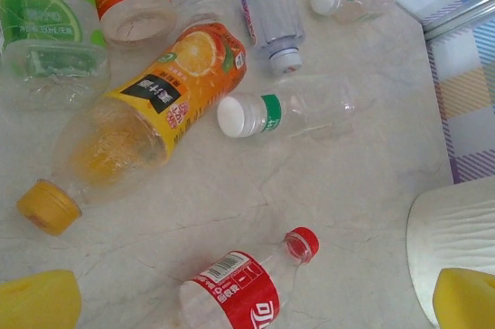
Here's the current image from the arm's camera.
Q: Where's the red-label bottle at (232, 302) relative to the claw, left or right?
(a) right (b) left
A: (b) left
Q: find the forward offset of the red-label bottle at (232, 302) from the fingertips along the tool axis
(a) 100 mm (b) 45 mm (c) 67 mm (d) 148 mm
A: (a) 100 mm
Q: Specify the displacement of the fingertips to the lime-label bottle at (42, 13), resolved along the gripper's left-right, up-down and forward-back axes.
(a) left 124 mm; up 57 mm; forward 155 mm (b) right 124 mm; up 57 mm; forward 155 mm (c) right 124 mm; down 57 mm; forward 155 mm (d) left 124 mm; down 57 mm; forward 155 mm
A: (a) left 124 mm; up 57 mm; forward 155 mm
Q: How far is the red-label bottle at (232, 302) displaced vertically from the end effector's aim, in the end effector frame?
(a) down 119 mm (b) up 119 mm
A: (a) down 119 mm
